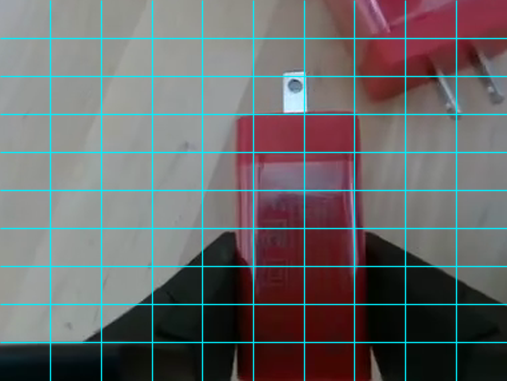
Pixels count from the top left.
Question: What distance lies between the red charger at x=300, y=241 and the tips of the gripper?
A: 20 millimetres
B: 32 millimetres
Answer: A

